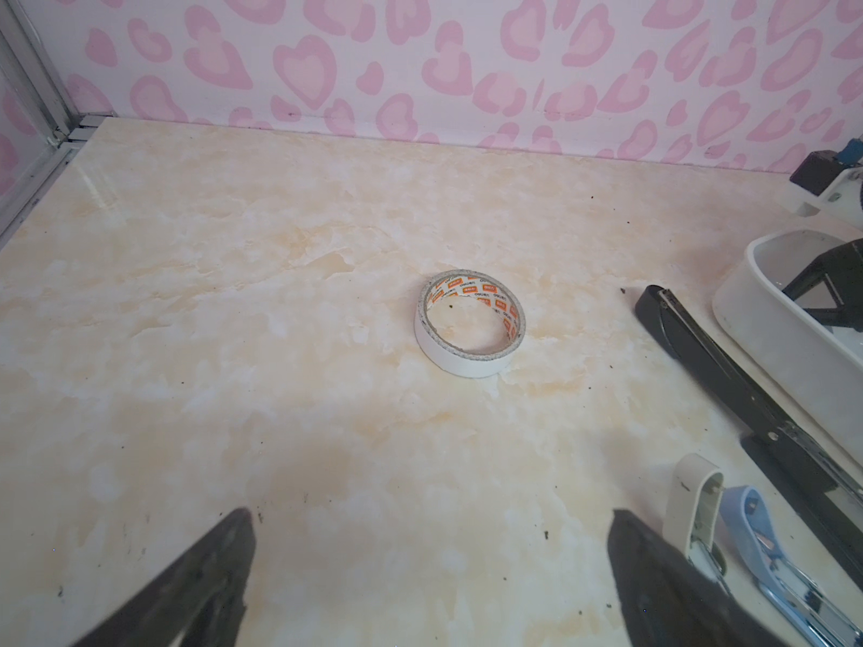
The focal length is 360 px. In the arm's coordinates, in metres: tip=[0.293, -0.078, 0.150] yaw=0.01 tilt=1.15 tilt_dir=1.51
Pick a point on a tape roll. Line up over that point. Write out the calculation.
Tape roll: pixel (471, 284)
Where the gripper would land: (387, 590)
Error right in the picture ≈ 0.063 m
Error up in the picture ≈ 0.212 m
Picture right, in the arm's axes = (cos(yaw), sin(yaw)) = (cos(0.01), sin(0.01)) = (1.000, 0.010)
Picture up, in the arm's axes = (-sin(yaw), cos(yaw)) = (-0.010, 1.000)
Move = error right × picture right + error up × picture up = 0.063 × (1.000, 0.010) + 0.212 × (-0.010, 1.000) = (0.061, 0.213) m
New position = tip + move = (0.293, -0.078) + (0.061, 0.213) = (0.354, 0.135) m
Distance to move = √(0.061² + 0.213²) = 0.222 m
Lined up already (within 0.02 m)? 0.222 ≥ 0.02, so no
